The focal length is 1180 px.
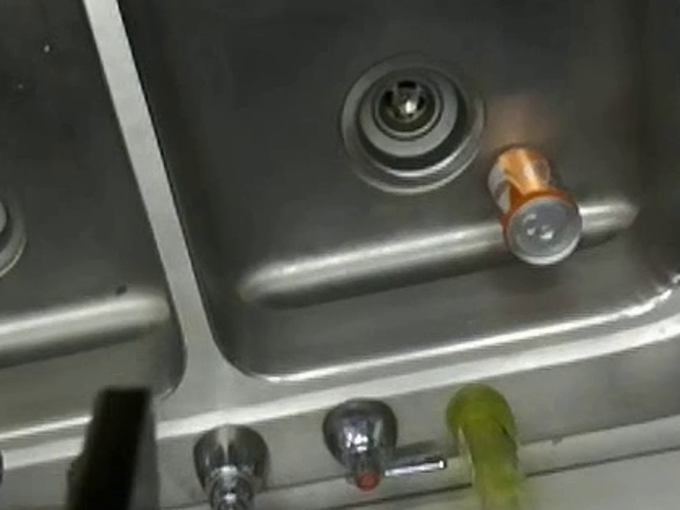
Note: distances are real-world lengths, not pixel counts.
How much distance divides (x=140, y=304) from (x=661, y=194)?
41.7 cm

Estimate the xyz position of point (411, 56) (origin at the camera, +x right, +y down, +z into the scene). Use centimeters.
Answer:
(5.3, -15.2, 92.2)

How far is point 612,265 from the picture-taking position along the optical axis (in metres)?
0.935

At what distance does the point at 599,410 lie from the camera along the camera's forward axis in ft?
3.031

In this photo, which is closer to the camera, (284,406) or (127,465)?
(127,465)

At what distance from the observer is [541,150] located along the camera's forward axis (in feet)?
3.142

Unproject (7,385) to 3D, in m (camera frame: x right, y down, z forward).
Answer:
(-0.274, 0.108, 0.953)

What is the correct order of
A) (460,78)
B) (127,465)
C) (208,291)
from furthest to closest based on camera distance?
1. (460,78)
2. (208,291)
3. (127,465)

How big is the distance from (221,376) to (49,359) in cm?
17.0

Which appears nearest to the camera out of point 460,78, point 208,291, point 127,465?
point 127,465

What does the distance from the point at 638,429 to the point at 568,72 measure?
28.2 centimetres

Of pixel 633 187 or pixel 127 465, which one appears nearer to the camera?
pixel 127 465

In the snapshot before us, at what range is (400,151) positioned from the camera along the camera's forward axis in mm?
977

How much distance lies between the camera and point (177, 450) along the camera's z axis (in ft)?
2.993

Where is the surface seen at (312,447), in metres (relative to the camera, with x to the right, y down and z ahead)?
(-0.022, 0.151, 0.923)

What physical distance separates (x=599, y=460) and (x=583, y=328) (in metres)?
0.119

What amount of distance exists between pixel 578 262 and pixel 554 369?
3.80 inches

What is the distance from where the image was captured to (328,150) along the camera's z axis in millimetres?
949

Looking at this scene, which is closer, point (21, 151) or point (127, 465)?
point (127, 465)

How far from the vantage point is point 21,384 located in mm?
950

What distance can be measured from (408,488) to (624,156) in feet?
1.015

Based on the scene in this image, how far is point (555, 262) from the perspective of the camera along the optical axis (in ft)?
3.122

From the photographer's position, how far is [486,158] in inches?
38.01
